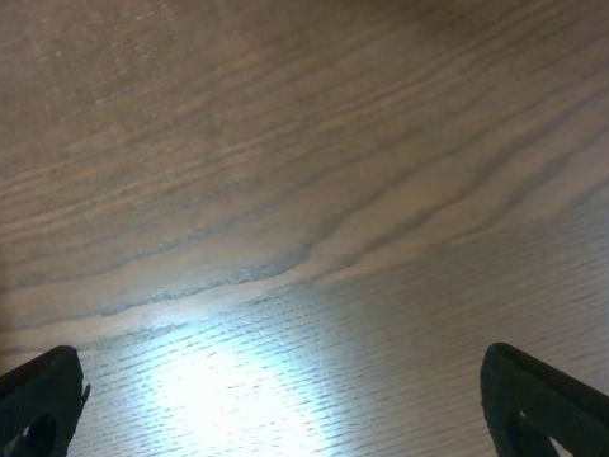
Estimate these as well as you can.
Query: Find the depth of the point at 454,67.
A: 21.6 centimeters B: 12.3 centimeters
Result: A
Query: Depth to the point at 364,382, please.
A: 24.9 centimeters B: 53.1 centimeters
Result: A
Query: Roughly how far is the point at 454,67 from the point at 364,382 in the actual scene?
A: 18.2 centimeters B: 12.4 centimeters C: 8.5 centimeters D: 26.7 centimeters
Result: A
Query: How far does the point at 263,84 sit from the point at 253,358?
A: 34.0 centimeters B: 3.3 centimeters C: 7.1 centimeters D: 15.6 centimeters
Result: D
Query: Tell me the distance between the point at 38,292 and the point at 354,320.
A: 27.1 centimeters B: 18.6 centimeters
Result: B
